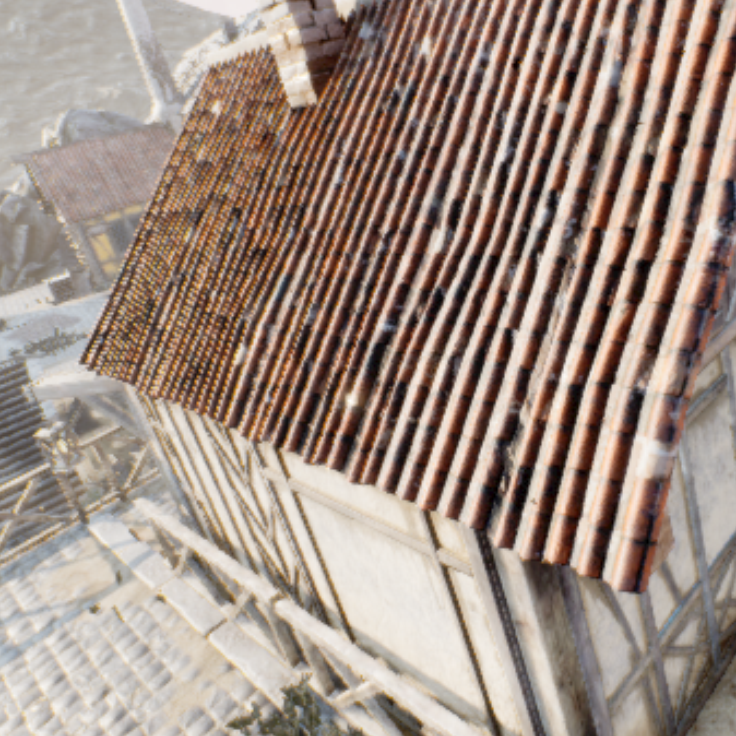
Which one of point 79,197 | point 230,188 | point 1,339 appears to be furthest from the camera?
point 79,197

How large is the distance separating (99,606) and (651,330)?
28.5 feet

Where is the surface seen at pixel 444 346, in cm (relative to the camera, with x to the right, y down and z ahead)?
(50, -15, 435)

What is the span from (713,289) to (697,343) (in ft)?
0.90

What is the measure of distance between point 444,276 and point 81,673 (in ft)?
22.3

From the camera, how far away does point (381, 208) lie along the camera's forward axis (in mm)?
5332

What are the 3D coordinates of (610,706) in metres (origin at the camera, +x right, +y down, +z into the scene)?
(1.65, 2.25, 4.64)

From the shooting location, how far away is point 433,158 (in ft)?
16.6

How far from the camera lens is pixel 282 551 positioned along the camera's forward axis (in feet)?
22.8

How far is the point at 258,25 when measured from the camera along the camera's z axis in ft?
89.6

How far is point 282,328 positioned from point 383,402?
61.6 inches

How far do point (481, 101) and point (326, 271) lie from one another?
1774 mm

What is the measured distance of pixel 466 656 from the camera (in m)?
4.81

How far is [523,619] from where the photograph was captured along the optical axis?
4.14 m

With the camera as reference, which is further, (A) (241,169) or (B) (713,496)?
(A) (241,169)

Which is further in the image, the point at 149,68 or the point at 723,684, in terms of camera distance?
the point at 149,68

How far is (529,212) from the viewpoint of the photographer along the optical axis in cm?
412

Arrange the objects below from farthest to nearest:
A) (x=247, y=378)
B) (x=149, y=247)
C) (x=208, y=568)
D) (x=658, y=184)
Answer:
(x=208, y=568) → (x=149, y=247) → (x=247, y=378) → (x=658, y=184)

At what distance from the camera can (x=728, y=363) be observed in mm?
5088

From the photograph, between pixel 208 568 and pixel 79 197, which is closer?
pixel 208 568

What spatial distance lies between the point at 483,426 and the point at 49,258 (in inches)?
1506

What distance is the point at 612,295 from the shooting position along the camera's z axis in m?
3.52

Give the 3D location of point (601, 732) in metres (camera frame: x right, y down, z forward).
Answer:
(1.57, 2.39, 4.59)
